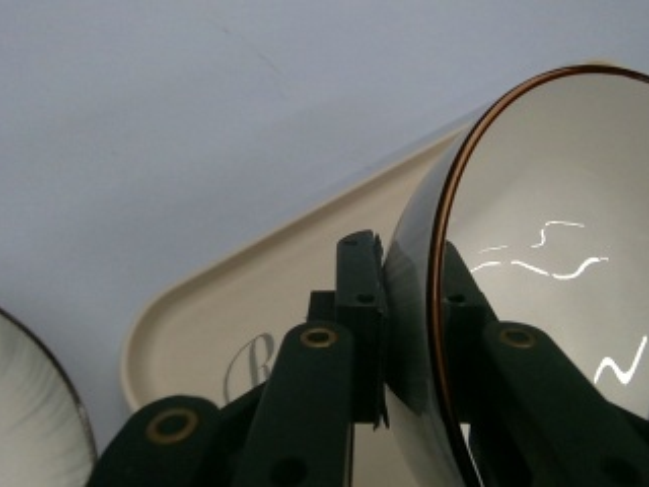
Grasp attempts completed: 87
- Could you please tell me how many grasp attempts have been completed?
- 87 grasp attempts
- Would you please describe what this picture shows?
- A dark gripper holds the edge of a shiny bowl over a cream tray on a pale surface, with part of another rounded dish at the left.
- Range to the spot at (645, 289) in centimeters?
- 11 cm
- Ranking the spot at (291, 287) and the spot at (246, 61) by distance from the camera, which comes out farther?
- the spot at (246, 61)
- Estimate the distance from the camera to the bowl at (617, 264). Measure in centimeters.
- 11 cm
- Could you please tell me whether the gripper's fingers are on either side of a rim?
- Yes, the gripper's fingers are on either side of a rim.
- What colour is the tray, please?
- Cream or beige
